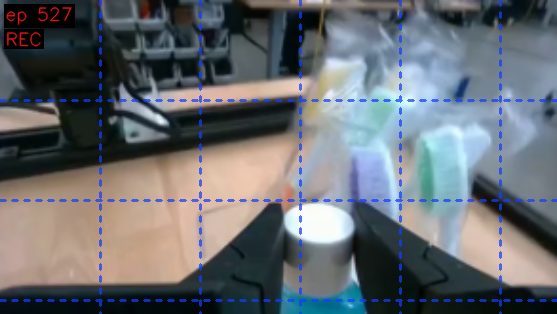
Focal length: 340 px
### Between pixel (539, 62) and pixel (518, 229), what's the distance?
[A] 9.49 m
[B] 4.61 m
B

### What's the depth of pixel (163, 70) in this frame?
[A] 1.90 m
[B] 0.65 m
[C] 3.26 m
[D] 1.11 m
A

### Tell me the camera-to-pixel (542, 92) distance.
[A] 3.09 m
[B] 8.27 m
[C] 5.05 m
A

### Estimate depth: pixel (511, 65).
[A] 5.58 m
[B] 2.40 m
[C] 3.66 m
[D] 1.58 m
C

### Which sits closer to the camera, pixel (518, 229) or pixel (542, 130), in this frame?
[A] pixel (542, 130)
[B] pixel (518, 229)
B

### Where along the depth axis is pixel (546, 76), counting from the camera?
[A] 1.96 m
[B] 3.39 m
B

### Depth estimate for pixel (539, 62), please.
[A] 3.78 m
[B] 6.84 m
A

